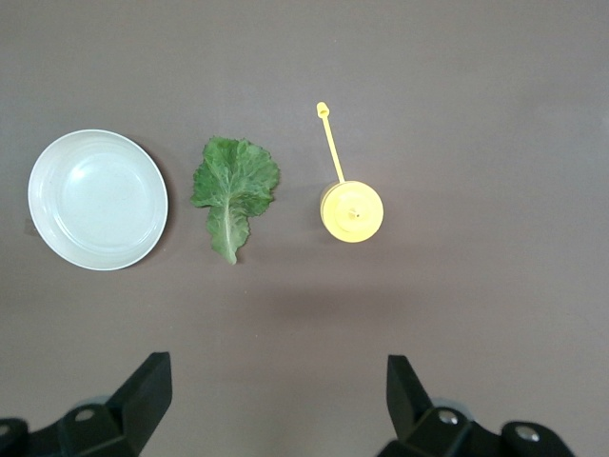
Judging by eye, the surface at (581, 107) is 51.0cm from the camera.
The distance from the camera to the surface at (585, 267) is 53.9cm.
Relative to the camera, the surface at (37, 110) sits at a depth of 52.3cm.
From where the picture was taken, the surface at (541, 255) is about 53.7cm away.
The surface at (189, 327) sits 56.0cm from the camera.
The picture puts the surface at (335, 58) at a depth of 50.8cm.
